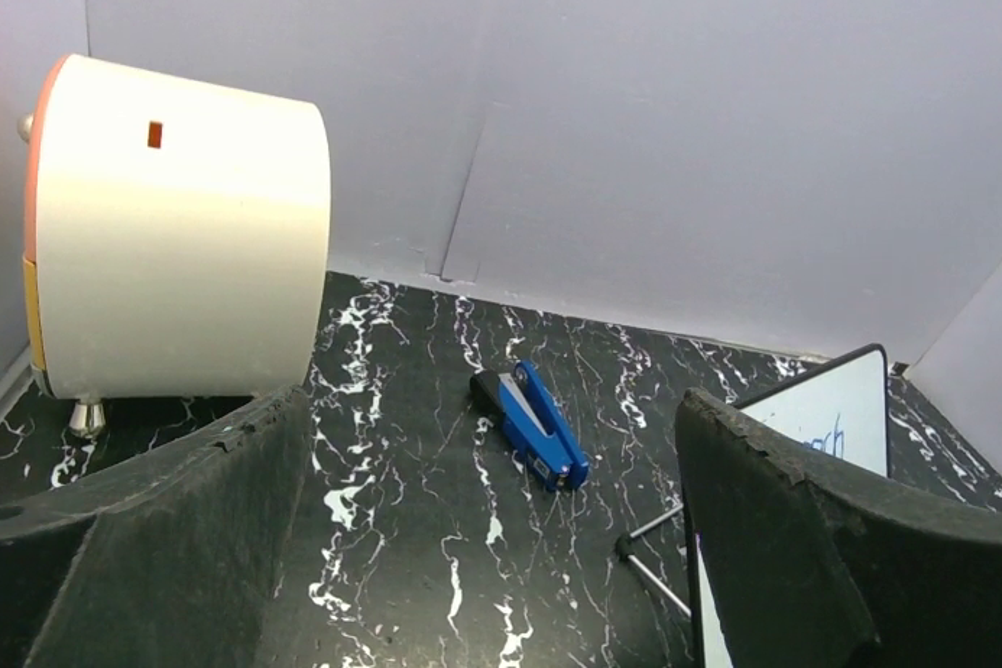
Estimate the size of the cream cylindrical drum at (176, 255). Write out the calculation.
Real span ≈ 22.4 cm
Edge pixels: (173, 76), (180, 396)
Apparent span = √((180 - 173)² + (396 - 76)²) = 320 px
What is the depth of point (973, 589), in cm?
5.5
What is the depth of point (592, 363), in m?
0.755
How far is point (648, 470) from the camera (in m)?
0.627
